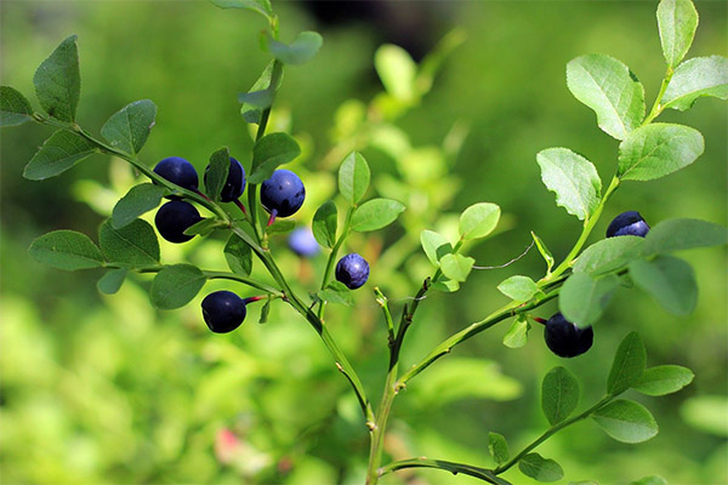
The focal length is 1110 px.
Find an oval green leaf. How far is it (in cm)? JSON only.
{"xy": [658, 150], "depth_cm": 19.0}
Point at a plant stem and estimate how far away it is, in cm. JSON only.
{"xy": [472, 332], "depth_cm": 19.2}
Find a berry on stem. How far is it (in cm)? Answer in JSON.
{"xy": [282, 194], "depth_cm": 20.5}
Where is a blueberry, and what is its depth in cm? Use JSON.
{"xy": [567, 337], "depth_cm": 19.1}
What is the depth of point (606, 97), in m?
0.197
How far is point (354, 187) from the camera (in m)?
0.203
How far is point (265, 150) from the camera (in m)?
0.184
